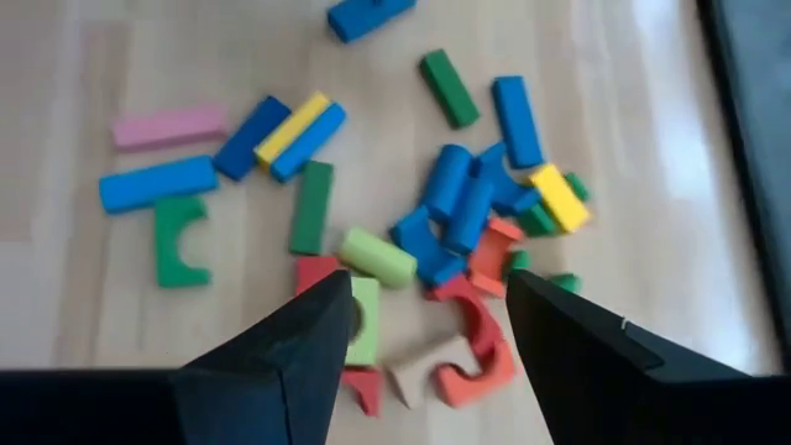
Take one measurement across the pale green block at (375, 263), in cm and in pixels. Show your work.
Actual size ~ 2.9 cm
Opposite edges: (369, 276), (387, 242)
Apparent size = sqrt((387 - 369)**2 + (276 - 242)**2) = 38 px
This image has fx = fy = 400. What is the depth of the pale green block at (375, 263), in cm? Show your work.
Depth = focal length * actual size / apparent size = 400 * 2.9 / 38 = 30.5 cm
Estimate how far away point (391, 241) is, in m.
0.339
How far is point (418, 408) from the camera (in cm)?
31.7
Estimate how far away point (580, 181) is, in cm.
36.7
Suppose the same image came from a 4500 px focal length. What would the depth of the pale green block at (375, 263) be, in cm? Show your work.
Depth = focal length * actual size / apparent size = 4500 * 2.9 / 38 = 343.4 cm
